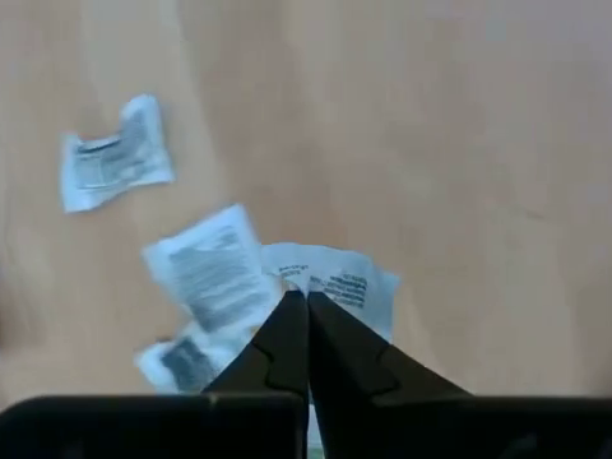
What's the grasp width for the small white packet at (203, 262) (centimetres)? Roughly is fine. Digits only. 5
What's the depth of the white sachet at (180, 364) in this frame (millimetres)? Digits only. 197
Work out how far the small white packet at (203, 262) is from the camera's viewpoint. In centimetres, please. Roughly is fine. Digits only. 19
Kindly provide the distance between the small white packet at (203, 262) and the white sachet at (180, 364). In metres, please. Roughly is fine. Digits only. 0.05
